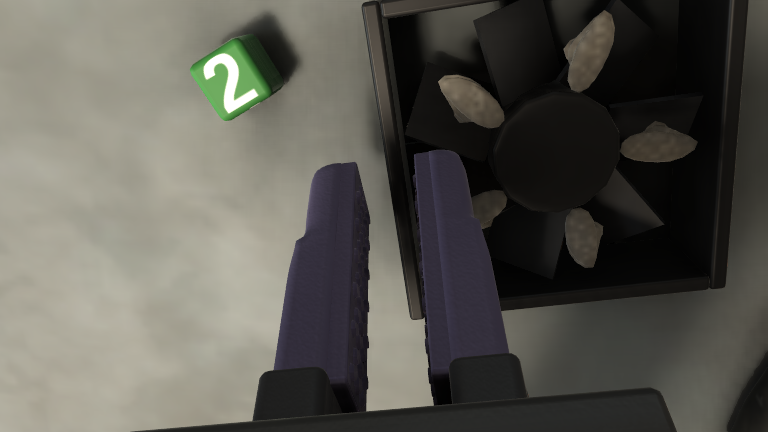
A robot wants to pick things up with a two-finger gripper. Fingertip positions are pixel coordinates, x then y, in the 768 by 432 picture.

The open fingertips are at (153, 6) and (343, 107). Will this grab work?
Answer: Yes

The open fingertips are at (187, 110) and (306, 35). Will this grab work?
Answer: Yes

